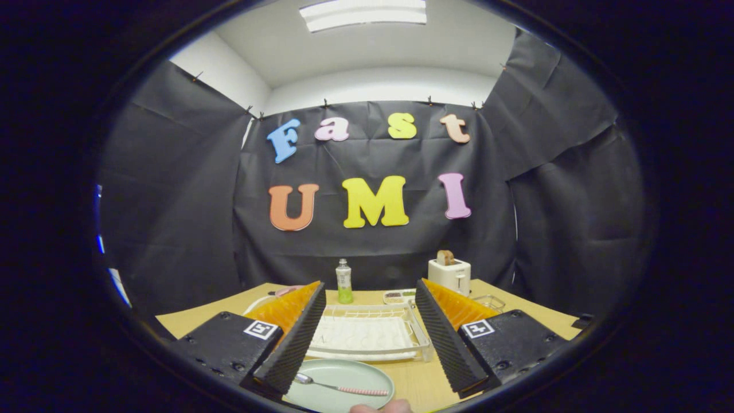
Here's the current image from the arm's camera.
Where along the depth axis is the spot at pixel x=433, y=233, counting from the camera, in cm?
approx. 96.5 cm
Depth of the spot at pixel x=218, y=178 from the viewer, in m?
approx. 0.757 m
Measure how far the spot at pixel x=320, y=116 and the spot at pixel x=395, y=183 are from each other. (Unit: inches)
approx. 31.0 in
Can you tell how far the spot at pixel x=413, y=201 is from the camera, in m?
approx. 1.017 m
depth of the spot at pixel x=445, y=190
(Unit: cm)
approx. 102.0 cm
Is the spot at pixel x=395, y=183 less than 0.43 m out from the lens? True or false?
false
